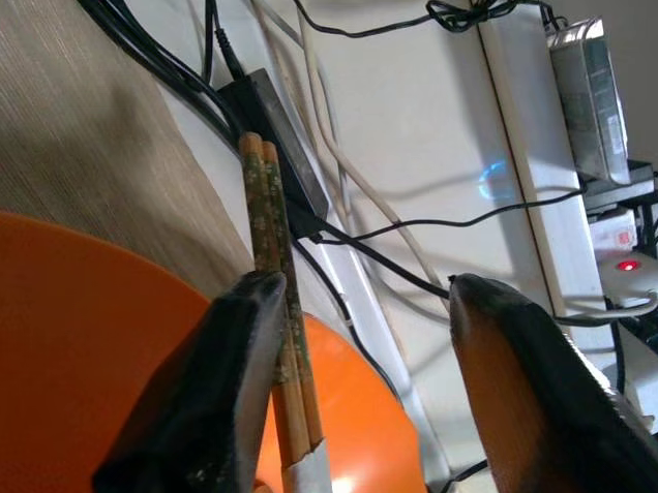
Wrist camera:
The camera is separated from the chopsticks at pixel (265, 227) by 12.4 centimetres.
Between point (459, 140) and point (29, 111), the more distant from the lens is point (459, 140).
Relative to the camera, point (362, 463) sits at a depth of 21.3 centimetres.
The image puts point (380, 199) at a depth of 36.8 centimetres.
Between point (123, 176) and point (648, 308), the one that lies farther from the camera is point (648, 308).
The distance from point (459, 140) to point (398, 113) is 6.0 centimetres.
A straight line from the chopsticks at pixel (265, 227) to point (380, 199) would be 25.5 centimetres long.
